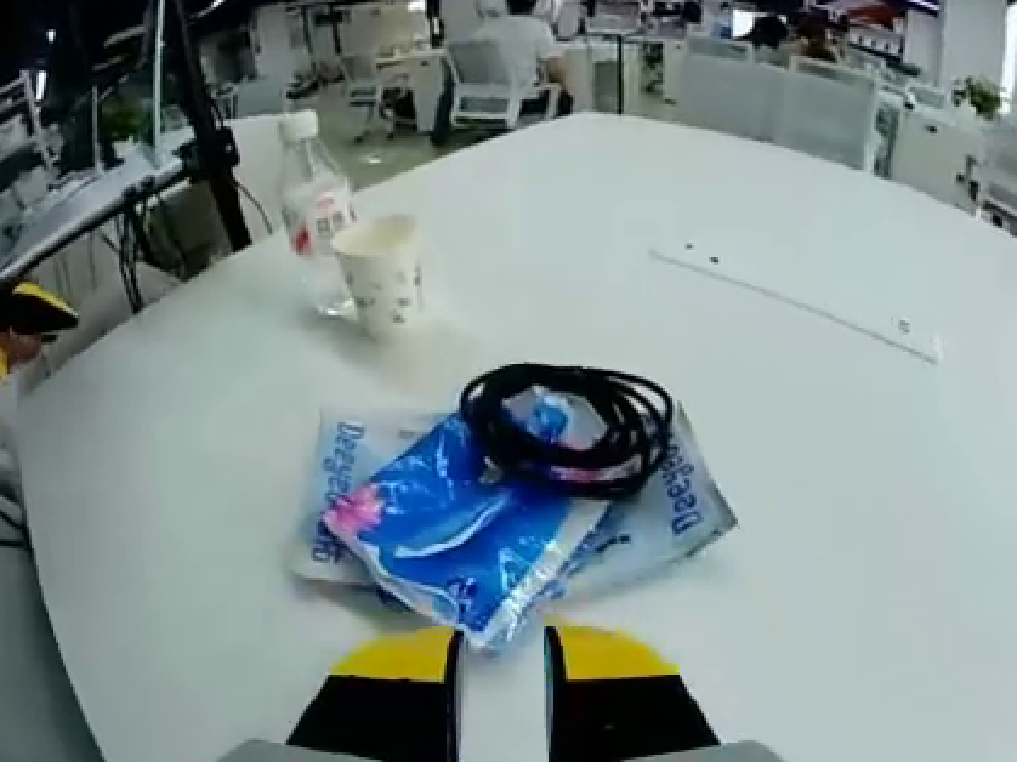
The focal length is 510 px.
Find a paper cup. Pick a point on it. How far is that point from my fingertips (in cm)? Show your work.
Where the fingertips would meet: pixel (534, 607), depth ≈ 12.8 cm
Paper cup: pixel (377, 253), depth ≈ 36.7 cm
Forward = object depth − fingertip depth = 36.7 − 12.8 = 23.9 cm
Right of the fingertips ≈ -9.7 cm
Down from the fingertips ≈ -16.4 cm
Straight-line distance = √(forward² + right² + down²) = √(23.9² + (-9.7)² + (-16.4)²) = 30.6 cm
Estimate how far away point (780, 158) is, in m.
0.715
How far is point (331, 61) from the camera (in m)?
4.392
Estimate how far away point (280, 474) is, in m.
0.297
